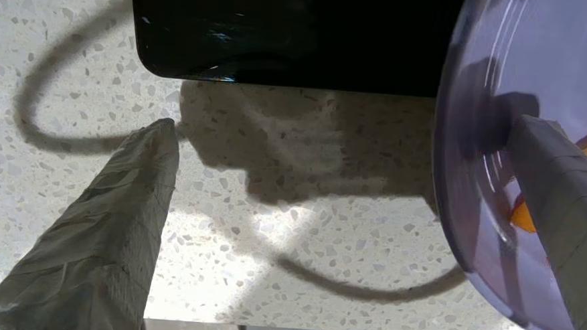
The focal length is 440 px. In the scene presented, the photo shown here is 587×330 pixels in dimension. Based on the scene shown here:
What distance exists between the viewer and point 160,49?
12.4cm

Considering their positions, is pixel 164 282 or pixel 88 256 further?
pixel 164 282

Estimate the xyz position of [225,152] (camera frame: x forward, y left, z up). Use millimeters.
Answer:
(142, 22, 4)

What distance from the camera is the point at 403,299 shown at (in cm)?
16.2

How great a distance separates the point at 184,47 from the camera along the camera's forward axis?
0.404 feet

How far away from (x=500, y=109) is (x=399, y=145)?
0.03 m

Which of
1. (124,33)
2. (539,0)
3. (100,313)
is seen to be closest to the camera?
(100,313)

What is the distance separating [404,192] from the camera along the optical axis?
14.4 centimetres

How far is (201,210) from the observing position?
151 mm

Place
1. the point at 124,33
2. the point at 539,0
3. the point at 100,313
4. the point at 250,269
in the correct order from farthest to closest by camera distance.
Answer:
the point at 250,269
the point at 124,33
the point at 539,0
the point at 100,313

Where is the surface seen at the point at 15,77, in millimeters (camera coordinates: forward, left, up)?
(136, 86, 27)

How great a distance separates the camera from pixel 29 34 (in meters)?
0.13

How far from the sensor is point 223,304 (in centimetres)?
16.8

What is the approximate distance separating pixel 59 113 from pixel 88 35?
0.03 metres

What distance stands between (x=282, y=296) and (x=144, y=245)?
8.3cm

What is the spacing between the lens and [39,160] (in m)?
0.15

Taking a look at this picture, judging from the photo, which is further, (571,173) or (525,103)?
(525,103)

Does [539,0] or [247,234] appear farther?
[247,234]

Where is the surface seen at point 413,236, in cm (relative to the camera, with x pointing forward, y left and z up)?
(15.0, -4.2, -2.5)

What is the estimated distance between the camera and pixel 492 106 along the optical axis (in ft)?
0.38

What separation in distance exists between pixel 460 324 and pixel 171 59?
142 mm

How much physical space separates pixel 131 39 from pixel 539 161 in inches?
4.58

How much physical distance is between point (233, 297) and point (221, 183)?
0.05m
